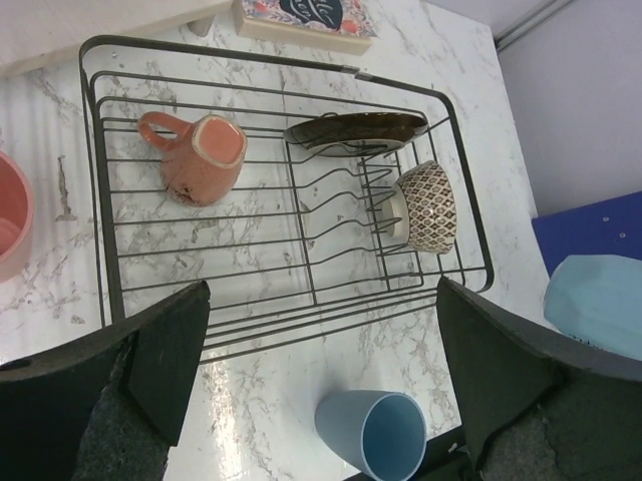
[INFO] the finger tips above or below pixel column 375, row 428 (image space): above
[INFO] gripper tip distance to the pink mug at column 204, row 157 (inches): 8
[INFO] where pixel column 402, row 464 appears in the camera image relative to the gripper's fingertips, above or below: below
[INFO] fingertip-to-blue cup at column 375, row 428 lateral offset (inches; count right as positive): +2
